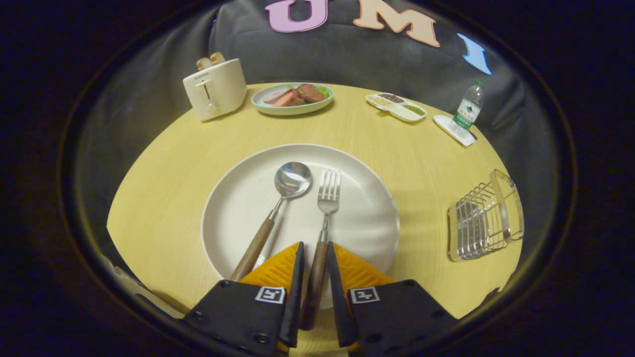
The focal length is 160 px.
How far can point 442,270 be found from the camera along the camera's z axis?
0.144m

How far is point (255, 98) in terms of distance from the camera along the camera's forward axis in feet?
1.157

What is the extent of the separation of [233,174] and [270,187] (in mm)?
55

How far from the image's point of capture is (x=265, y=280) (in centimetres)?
8.4

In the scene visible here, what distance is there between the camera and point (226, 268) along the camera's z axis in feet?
0.427

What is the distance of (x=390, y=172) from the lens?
0.242 m

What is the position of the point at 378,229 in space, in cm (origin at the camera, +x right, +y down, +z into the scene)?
(6.8, 5.9, 17.4)

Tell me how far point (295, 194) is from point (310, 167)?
5.6 centimetres

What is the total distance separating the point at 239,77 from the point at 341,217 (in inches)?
19.26

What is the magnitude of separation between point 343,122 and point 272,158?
0.190 meters

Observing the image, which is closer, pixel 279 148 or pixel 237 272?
pixel 237 272

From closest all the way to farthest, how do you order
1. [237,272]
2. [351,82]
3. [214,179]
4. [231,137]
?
[237,272]
[214,179]
[231,137]
[351,82]

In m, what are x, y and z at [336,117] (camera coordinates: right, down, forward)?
(0.035, -0.174, 0.335)

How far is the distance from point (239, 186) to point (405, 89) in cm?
71.8

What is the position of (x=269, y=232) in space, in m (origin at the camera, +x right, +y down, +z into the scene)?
(-0.054, 0.057, 0.160)

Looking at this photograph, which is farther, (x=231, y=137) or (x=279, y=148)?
(x=231, y=137)

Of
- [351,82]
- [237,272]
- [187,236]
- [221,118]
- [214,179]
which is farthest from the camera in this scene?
[351,82]

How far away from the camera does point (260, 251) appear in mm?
141

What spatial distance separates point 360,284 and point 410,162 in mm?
251

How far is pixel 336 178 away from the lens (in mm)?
222

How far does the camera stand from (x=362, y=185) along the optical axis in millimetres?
212

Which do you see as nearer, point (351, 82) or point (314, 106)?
point (314, 106)

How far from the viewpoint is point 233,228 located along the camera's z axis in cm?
17.5
